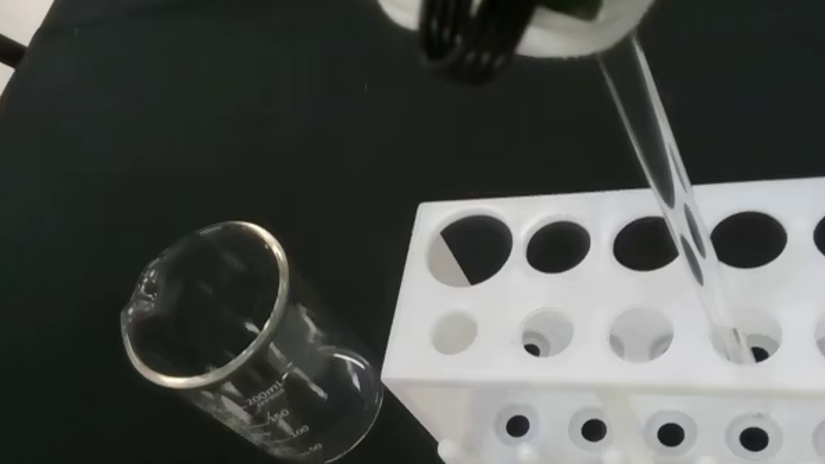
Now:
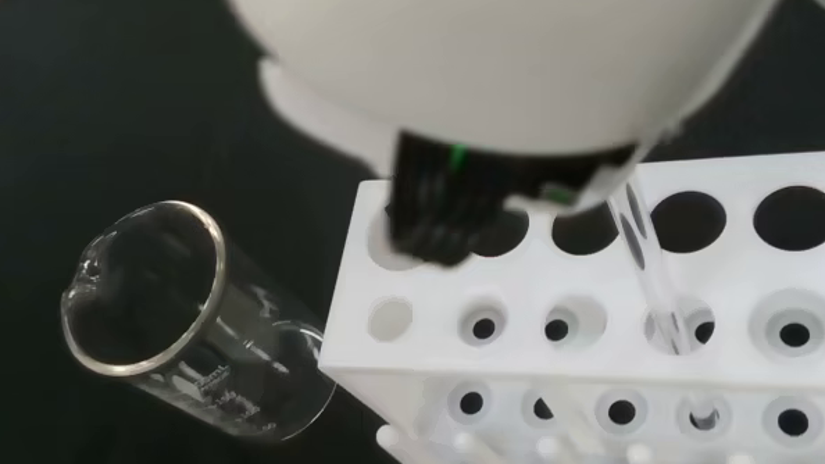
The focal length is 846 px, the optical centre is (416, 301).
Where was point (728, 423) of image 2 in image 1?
[779, 444]
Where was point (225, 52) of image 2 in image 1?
[265, 91]
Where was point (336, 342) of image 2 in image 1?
[400, 354]
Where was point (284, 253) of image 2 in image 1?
[325, 282]
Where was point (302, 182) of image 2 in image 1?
[342, 214]
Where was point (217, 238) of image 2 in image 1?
[280, 258]
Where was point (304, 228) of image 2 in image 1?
[346, 258]
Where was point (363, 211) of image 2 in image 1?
[421, 234]
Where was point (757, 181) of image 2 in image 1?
[816, 199]
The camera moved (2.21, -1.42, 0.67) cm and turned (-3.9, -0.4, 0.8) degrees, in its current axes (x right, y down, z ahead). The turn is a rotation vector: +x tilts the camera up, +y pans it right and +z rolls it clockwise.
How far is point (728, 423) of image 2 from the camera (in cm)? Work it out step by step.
Same point in image 1: (779, 444)
Lens distortion: small
Corrected for the turn = (779, 444) rotated by (3.9, 0.4, -0.8) degrees = (784, 381)
Parallax in x = 784 − 728 = 56 px
Pixels from centre = 784 − 416 = 368 px
Depth = (focal length × move right − pixels from centre × move ahead) ÷ parallax = (846 × 2.21 − 368 × 0.67) ÷ 56 = (1869.66 − 246.56) ÷ 56 = 1623.1 ÷ 56 = 29.0 cm
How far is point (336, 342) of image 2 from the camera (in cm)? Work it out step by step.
Same point in image 1: (400, 354)
Lens distortion: small
Corrected for the turn = (400, 354) rotated by (3.9, 0.4, -0.8) degrees = (406, 297)
Parallax in x = 406 − 336 = 70 px
Pixels from centre = 406 − 416 = -10 px
Depth = (focal length × move right − pixels from centre × move ahead) ÷ parallax = (846 × 2.21 − (-10) × 0.67) ÷ 70 = (1869.66 − (-6.7)) ÷ 70 = 1876.36 ÷ 70 = 26.8 cm
